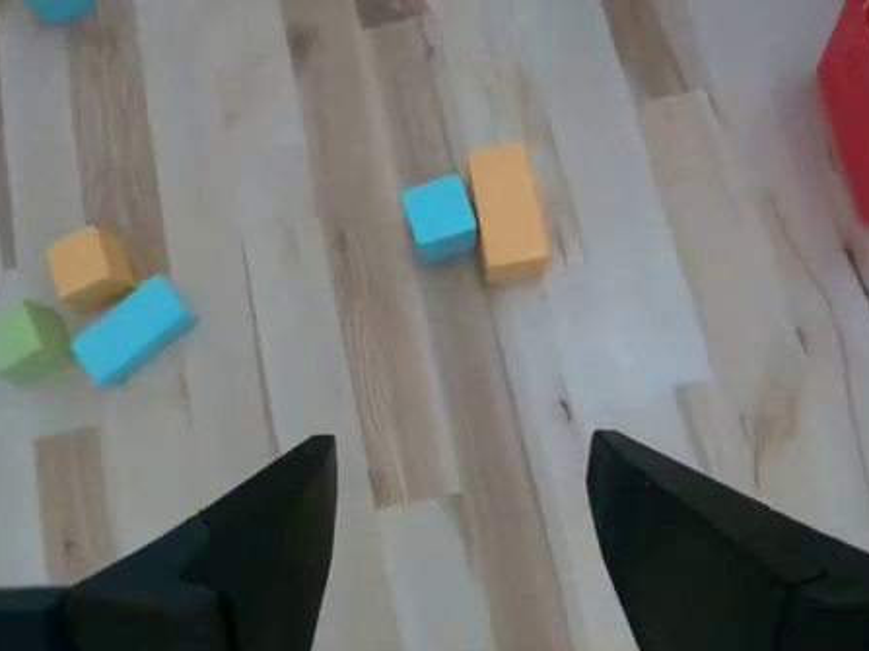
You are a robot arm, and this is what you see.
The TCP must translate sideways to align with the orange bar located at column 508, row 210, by 3.8 cm right.
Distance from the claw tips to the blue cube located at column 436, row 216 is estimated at 21.1 cm.
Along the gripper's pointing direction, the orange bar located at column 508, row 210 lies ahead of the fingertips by 20.8 cm.
